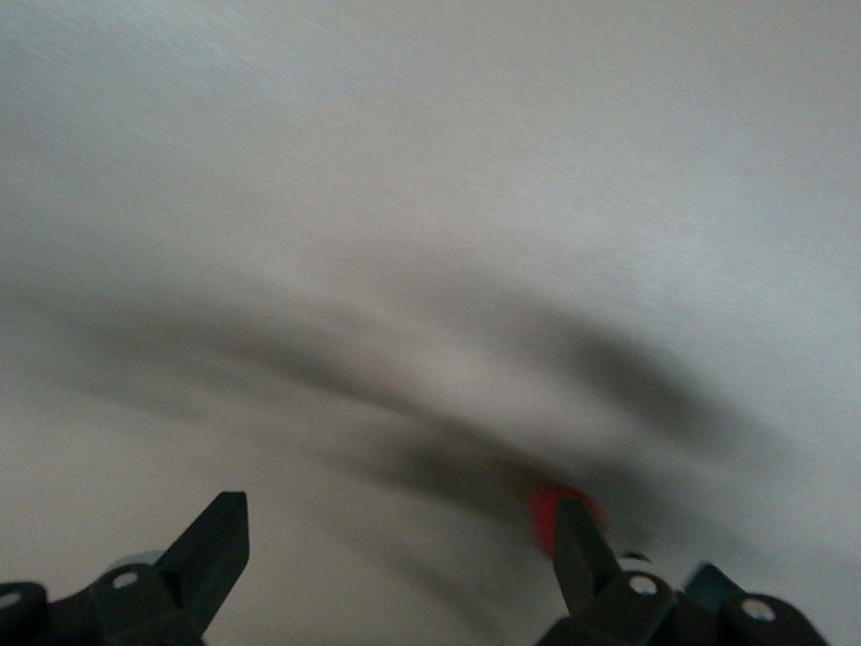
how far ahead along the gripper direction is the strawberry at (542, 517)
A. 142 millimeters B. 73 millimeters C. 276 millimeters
B
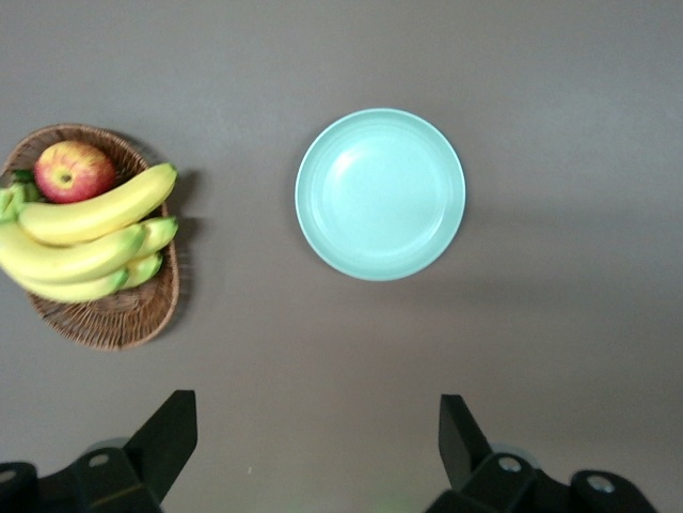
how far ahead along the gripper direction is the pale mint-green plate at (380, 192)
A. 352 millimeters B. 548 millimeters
A
